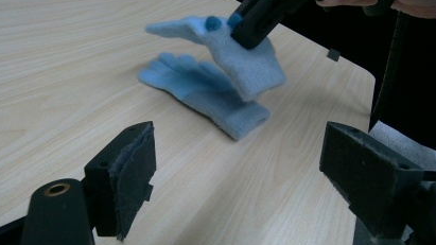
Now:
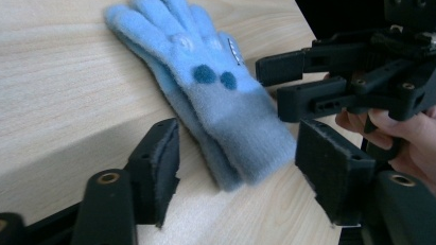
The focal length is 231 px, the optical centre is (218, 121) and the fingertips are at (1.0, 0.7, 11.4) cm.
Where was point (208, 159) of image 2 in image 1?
[219, 124]
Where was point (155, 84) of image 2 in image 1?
[175, 99]
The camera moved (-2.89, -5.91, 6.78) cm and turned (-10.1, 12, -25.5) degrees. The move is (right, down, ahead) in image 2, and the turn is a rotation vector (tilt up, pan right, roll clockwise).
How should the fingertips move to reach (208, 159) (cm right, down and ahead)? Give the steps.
Match in image 1: (219, 124)
Lens distortion: small
Without the rotation = (219, 124) rotated by (10.1, -12, 25.5) degrees = (179, 73)
Parallax in y = 73 - 159 = -86 px
Pixels from centre = 73 - 121 = -48 px
Depth = (focal length * move down - pixels from centre * move ahead) / parallax = (231 * (-5.91) - (-48) * 6.78) / (-86) = (-1365.21 - (-325.44)) / (-86) = -1039.77 / (-86) = 12.1 cm
Right of the camera = (x - centre x) * depth / focal length = (208 - 218) * 12.1 / 231 = -0.5 cm
Down from the camera = (y - centre y) * depth / focal length = (159 - 121) * 12.1 / 231 = 2.0 cm
From the fingertips = (right, down, depth) - fingertips = (-0.5, 2.0, 12.1) - (1.0, 0.7, 11.4) = (-1.5, 1.3, 0.7) cm
Between the fingers? maybe
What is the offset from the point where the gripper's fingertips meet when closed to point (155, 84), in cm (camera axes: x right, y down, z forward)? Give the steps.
Match in image 1: (175, 99)
Lens distortion: small
Without the rotation = (175, 99) rotated by (10.1, -12, 25.5) degrees = (146, 26)
Parallax in y = 26 - 84 = -58 px
Pixels from centre = 26 - 121 = -95 px
Depth = (focal length * move down - pixels from centre * move ahead) / parallax = (231 * (-5.91) - (-95) * 6.78) / (-58) = (-1365.21 - (-644.1)) / (-58) = -721.11 / (-58) = 12.4 cm
Right of the camera = (x - centre x) * depth / focal length = (155 - 218) * 12.4 / 231 = -3.4 cm
Down from the camera = (y - centre y) * depth / focal length = (84 - 121) * 12.4 / 231 = -2.0 cm
From the fingertips = (right, down, depth) - fingertips = (-3.4, -2.0, 12.4) - (1.0, 0.7, 11.4) = (-4.4, -2.7, 1.0) cm
Between the fingers? no
